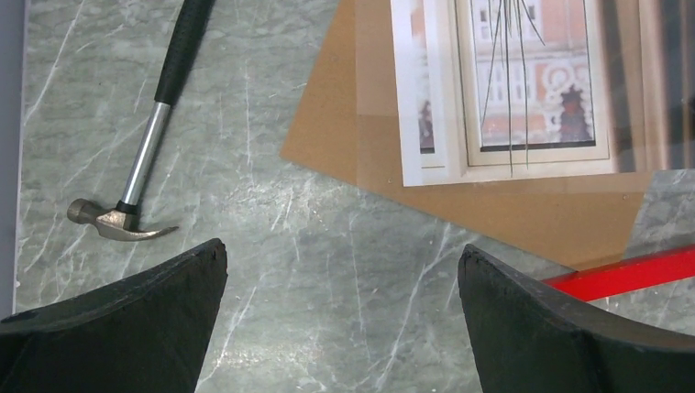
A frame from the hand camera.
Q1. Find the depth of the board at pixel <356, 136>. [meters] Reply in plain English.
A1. In camera coordinates, the board at pixel <356, 136> has a depth of 0.333 metres.

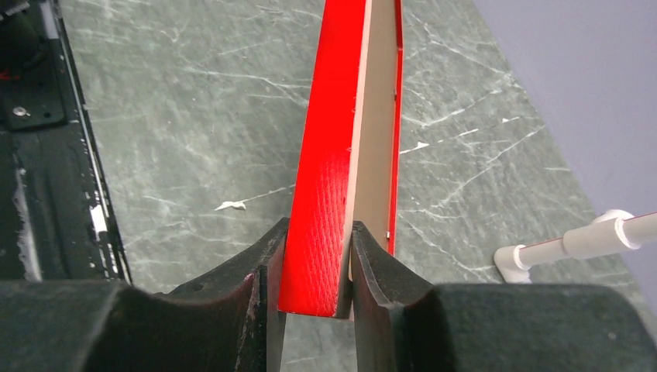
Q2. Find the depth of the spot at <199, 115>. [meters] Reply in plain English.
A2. In camera coordinates, the spot at <199, 115> has a depth of 0.429 metres.

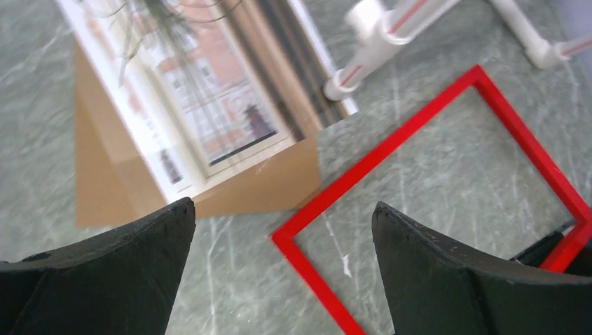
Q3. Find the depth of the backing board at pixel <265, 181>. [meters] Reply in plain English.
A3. In camera coordinates, the backing board at pixel <265, 181> has a depth of 0.410 metres.

